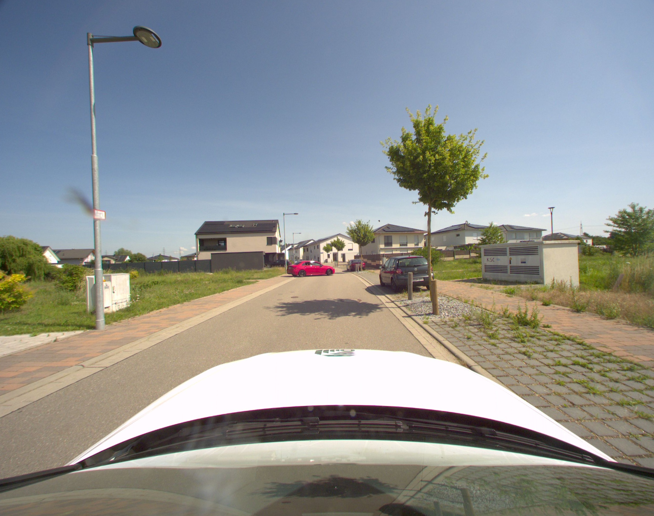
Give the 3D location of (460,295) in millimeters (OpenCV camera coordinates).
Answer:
(4130, 1240, 7863)

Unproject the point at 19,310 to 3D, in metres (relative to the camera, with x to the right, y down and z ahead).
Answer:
(-9.31, 1.60, 7.30)

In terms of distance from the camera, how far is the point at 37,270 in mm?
32546

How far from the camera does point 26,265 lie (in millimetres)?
32055

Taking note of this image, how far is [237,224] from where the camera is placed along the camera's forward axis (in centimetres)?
4591

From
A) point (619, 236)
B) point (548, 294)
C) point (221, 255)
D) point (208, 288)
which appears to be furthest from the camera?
point (221, 255)

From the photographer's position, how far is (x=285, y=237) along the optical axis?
1036 inches

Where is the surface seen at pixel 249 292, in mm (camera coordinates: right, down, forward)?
(-3647, 1600, 10910)

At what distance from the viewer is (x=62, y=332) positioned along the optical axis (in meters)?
5.16

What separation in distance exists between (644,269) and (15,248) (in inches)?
2242

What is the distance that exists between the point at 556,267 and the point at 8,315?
18.4 meters

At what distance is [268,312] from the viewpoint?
686cm

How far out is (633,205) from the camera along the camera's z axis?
20.1m

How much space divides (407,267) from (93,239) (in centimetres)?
920

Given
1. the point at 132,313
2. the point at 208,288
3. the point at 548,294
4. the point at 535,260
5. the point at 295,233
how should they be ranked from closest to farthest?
the point at 132,313, the point at 548,294, the point at 535,260, the point at 208,288, the point at 295,233

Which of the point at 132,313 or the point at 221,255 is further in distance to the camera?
the point at 221,255

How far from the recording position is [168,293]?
1055 cm

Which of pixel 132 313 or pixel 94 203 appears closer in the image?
pixel 94 203

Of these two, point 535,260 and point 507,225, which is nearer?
point 535,260

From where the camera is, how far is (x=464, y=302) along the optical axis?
282 inches

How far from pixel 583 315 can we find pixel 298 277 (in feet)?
58.2

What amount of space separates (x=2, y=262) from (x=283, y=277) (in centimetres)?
3824

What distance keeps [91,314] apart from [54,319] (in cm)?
66
